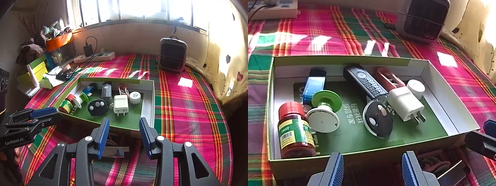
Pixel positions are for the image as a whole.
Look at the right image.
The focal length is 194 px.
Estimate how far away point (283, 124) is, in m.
0.16
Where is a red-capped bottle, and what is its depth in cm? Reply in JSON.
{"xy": [293, 131], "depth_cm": 15.5}
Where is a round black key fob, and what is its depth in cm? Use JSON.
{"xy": [378, 119], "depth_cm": 21.0}
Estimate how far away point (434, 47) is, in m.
0.47
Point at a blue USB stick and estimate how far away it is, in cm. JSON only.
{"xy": [314, 85], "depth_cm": 22.6}
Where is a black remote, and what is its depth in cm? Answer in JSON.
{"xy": [365, 82], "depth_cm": 24.3}
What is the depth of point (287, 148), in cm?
14.5
